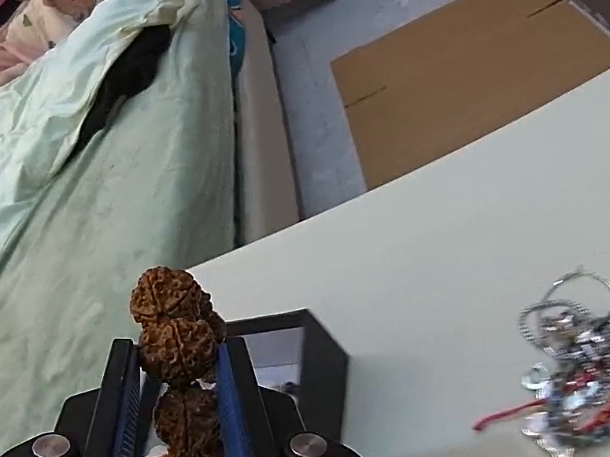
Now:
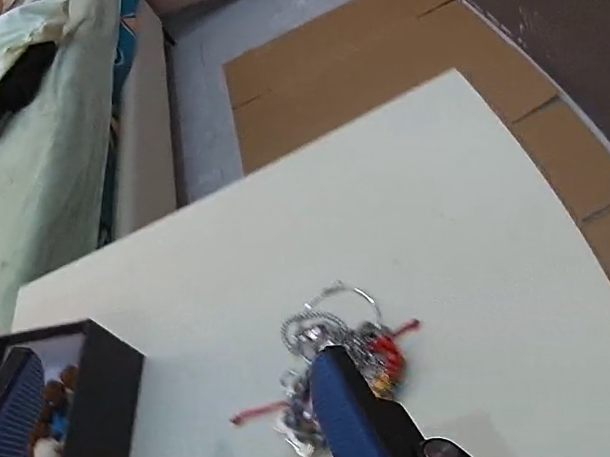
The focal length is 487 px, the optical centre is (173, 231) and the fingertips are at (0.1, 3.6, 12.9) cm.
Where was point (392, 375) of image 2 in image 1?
out of view
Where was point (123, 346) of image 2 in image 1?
[332, 343]
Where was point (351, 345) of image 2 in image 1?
[602, 334]
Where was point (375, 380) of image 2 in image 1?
out of view
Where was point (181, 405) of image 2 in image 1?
[400, 410]
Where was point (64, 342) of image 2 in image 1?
[282, 335]
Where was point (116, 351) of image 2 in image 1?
[328, 348]
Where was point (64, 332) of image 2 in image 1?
[284, 323]
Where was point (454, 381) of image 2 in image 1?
out of view
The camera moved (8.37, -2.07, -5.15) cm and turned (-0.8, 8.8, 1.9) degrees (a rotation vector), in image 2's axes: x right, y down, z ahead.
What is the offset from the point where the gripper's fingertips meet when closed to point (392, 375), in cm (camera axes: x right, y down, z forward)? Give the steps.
In image 1: out of view, so can't triangulate
Depth ≈ 21.1 cm
Right of the camera ≈ 10.6 cm
Down from the camera ≈ 7.0 cm
From the fingertips = (right, down, depth) − fingertips = (10.6, 7.0, 21.1) − (0.1, 3.6, 12.9) = (10.5, 3.4, 8.2) cm
Would closing now pinch that exact spot? no
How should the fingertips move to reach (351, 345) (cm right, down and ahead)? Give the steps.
In image 1: (602, 334)
Lens distortion: too large to triangulate
Depth ≈ 24.0 cm
Right of the camera ≈ 9.4 cm
Down from the camera ≈ 6.1 cm
From the fingertips = (right, down, depth) − fingertips = (9.4, 6.1, 24.0) − (0.1, 3.6, 12.9) = (9.3, 2.5, 11.1) cm
Would closing now pinch that exact spot? no
